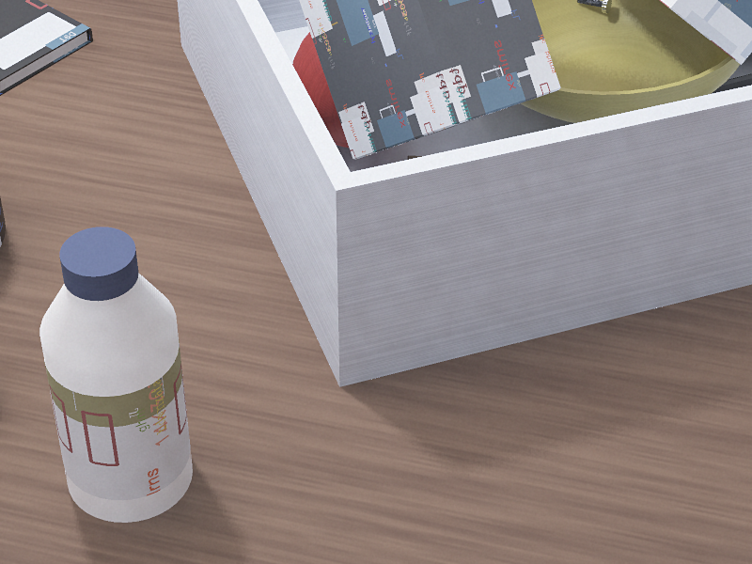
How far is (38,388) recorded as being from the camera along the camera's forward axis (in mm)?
803

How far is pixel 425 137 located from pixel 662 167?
7.63 inches

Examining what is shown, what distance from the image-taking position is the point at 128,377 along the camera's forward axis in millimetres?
685

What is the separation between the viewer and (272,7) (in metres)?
1.01

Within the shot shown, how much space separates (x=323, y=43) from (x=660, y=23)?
0.23 meters

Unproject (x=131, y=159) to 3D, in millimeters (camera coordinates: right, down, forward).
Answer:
(-134, -67, 933)

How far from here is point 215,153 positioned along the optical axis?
936mm

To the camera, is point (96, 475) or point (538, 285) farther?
point (538, 285)

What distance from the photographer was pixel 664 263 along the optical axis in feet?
2.71

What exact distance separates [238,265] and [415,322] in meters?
0.12

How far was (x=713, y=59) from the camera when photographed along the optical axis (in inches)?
37.23

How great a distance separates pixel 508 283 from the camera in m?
0.80

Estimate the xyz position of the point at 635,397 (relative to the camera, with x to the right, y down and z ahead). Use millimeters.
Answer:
(122, 54, 800)

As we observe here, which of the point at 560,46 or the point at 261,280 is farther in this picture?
the point at 560,46

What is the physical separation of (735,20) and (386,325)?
248 millimetres

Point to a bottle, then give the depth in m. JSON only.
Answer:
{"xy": [116, 382], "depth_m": 0.685}

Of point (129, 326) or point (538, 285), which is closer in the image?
point (129, 326)

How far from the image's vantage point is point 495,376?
2.657ft
